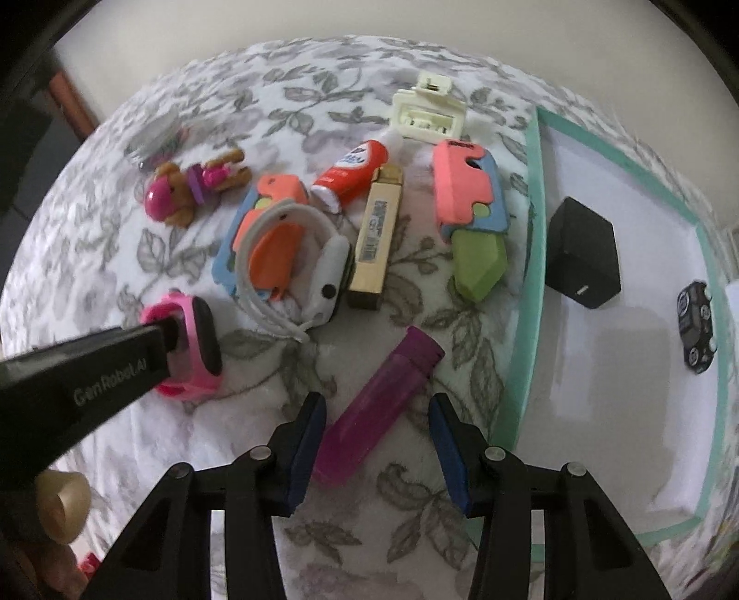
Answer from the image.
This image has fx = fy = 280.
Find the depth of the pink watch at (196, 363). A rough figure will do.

11 cm from the camera.

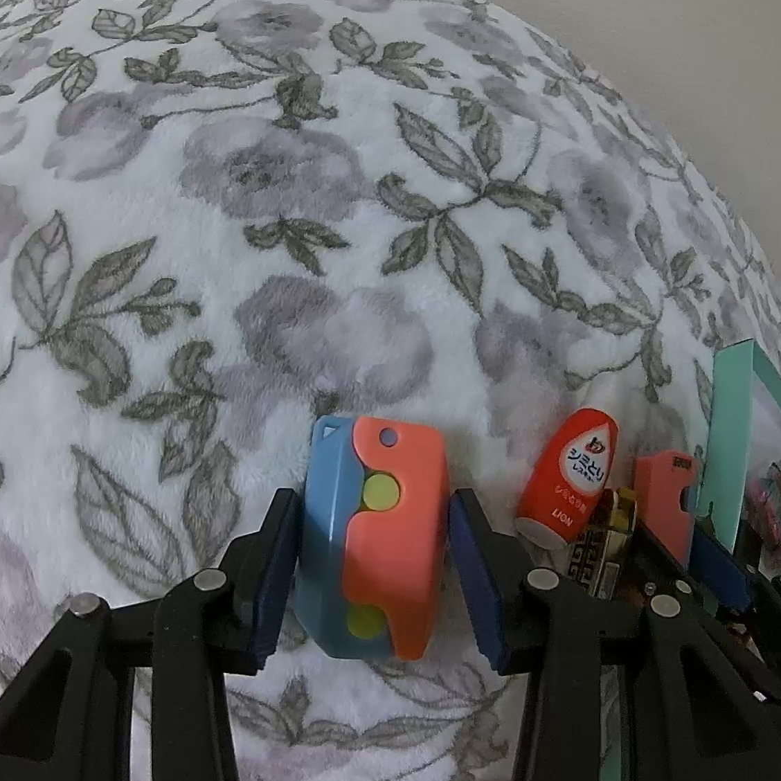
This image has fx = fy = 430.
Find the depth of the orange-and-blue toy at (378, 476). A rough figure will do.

11 cm from the camera.

